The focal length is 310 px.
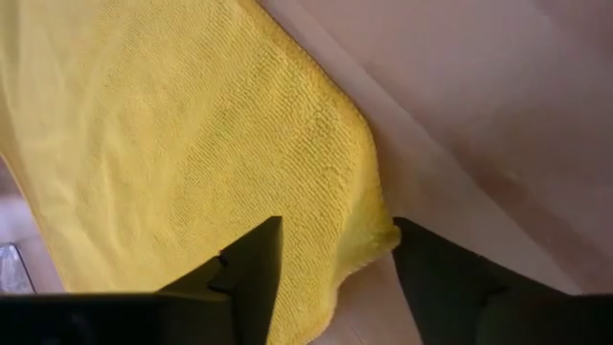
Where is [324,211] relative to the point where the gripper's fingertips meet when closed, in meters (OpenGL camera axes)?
(-0.004, 0.005, -0.015)

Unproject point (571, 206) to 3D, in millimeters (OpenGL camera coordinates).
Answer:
(76, -9, -89)

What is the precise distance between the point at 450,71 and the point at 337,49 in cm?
4.3

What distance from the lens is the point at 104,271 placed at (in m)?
0.241

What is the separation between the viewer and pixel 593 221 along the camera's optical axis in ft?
0.283

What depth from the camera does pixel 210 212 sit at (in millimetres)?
162

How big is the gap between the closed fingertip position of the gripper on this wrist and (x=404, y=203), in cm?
2.7

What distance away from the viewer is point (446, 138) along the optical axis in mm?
104

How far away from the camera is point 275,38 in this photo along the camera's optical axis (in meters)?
0.133

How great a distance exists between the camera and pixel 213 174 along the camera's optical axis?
158 millimetres

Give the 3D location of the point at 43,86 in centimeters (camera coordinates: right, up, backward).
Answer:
(-22.1, 7.3, -25.5)

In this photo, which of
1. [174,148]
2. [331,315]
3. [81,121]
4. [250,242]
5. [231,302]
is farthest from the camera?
[81,121]

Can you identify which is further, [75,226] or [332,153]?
[75,226]

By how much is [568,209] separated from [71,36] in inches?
11.79

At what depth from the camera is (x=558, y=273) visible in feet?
0.301

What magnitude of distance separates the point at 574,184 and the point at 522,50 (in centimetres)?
4.2

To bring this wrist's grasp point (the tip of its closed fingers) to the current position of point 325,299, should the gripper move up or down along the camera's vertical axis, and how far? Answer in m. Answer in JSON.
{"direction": "down", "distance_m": 0.033}

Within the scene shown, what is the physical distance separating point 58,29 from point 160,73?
0.409 feet

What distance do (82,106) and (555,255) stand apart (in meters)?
0.283

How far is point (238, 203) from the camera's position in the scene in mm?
150

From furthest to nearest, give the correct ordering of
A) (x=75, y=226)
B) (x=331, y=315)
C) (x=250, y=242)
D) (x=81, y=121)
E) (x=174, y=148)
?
(x=75, y=226), (x=81, y=121), (x=174, y=148), (x=331, y=315), (x=250, y=242)

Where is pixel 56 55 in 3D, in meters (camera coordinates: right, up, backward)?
(-0.195, 0.092, -0.236)

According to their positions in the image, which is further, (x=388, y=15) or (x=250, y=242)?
(x=388, y=15)

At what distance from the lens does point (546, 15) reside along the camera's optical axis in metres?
0.087

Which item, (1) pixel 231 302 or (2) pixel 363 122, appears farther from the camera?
(2) pixel 363 122

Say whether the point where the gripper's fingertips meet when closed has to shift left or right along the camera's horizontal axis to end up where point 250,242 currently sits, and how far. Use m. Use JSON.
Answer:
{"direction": "left", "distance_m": 0.026}

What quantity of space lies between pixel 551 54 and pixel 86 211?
29.6 centimetres
